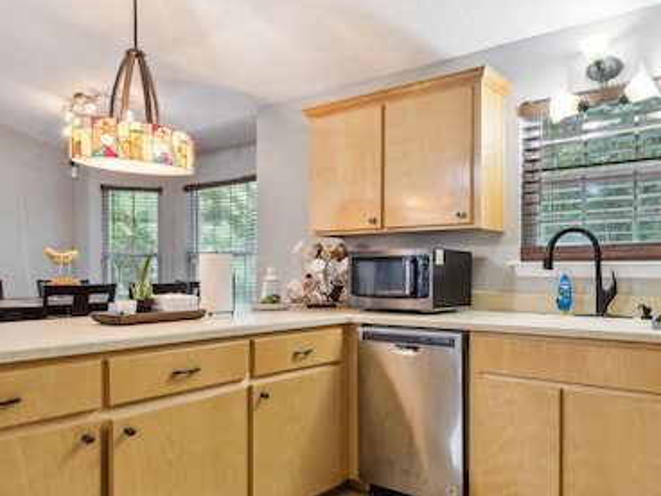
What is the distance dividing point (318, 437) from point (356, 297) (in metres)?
0.72

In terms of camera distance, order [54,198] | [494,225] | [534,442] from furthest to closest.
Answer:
[54,198]
[494,225]
[534,442]

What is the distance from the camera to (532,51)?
260cm

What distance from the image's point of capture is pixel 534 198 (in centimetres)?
257

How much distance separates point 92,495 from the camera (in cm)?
164

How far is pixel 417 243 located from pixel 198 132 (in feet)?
9.21

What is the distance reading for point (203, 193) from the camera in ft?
19.3

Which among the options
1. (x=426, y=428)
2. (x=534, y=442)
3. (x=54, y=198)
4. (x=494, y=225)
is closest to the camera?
(x=534, y=442)

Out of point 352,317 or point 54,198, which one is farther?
point 54,198

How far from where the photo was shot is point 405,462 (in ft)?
7.38

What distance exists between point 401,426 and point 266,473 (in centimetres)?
60

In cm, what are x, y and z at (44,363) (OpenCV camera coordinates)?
(-77, 33, 157)

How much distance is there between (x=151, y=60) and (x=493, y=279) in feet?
8.57

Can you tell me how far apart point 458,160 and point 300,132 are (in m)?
1.52

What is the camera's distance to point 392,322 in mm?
2331

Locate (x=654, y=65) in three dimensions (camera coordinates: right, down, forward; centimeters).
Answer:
(148, -83, 219)

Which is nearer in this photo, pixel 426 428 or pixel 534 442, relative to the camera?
pixel 534 442

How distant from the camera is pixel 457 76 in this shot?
8.40 feet

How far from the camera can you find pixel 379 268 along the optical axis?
2.56 metres

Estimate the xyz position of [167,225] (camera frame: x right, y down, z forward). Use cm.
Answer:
(-175, -23, 620)

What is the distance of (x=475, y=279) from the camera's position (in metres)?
2.75

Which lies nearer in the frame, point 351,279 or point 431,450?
point 431,450

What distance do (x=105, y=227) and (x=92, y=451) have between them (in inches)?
192
